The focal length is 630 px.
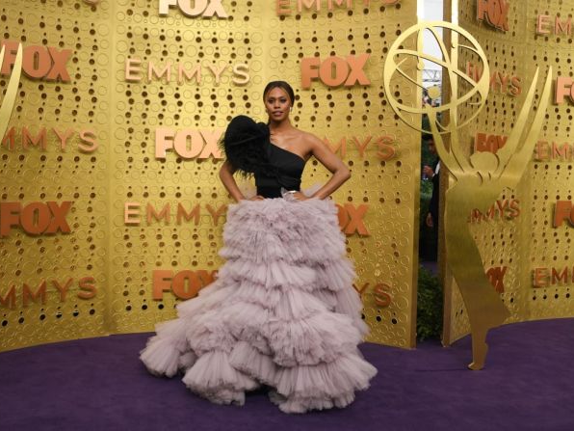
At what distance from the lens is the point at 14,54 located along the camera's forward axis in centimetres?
459

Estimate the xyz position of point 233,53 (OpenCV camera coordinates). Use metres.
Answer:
(-0.45, -1.37, 5.33)

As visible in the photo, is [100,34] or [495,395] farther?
[100,34]

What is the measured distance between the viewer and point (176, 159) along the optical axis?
5.34m

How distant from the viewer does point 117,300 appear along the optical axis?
5.25 metres

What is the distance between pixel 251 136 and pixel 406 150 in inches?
59.1

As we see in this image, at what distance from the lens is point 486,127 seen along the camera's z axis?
17.9ft

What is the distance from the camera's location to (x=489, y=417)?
352 cm

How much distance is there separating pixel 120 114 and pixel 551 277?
421 cm

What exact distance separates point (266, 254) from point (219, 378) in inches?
30.2

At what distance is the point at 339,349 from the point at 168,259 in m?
2.27

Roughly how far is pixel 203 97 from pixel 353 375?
2831 millimetres

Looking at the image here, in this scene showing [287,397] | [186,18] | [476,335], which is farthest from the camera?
[186,18]

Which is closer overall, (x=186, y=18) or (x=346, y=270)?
(x=346, y=270)

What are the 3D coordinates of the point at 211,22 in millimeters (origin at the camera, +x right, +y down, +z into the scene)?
(-638, -1626, 5299)

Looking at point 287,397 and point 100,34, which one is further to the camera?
point 100,34

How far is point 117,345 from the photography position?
486 cm

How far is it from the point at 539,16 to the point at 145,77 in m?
3.57

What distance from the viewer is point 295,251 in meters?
3.80

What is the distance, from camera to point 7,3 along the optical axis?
4560 mm

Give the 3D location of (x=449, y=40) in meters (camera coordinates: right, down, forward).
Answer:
(1.22, -1.31, 4.75)

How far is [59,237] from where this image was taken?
195 inches

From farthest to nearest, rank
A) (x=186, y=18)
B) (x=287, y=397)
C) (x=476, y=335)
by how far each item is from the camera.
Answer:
(x=186, y=18)
(x=476, y=335)
(x=287, y=397)
